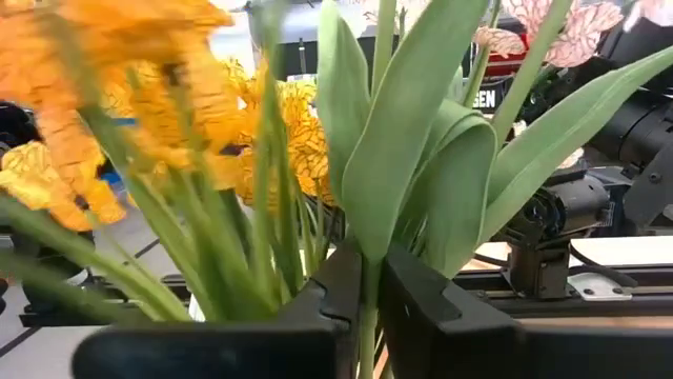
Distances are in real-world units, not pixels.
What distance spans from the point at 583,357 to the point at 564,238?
1.221ft

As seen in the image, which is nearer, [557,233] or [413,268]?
[413,268]

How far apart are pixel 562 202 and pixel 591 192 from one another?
1.42 inches

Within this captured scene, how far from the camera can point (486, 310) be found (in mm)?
63

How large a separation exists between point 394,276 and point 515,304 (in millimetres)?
343

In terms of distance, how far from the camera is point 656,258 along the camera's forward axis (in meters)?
0.41

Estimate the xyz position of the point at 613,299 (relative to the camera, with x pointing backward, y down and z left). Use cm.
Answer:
(-34.9, 11.2, -28.6)

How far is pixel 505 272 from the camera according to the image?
398mm

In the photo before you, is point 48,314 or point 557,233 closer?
point 557,233

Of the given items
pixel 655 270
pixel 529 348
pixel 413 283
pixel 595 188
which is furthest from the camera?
pixel 655 270

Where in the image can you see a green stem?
(367,337)

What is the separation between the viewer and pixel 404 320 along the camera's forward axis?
7.5cm

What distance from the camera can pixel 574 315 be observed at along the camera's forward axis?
1.145 ft

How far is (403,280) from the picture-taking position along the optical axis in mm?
76

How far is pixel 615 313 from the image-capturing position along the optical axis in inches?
13.68

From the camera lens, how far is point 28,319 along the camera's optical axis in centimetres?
40.1

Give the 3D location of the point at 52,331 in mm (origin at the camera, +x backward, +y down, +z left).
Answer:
(-395, 164, 336)
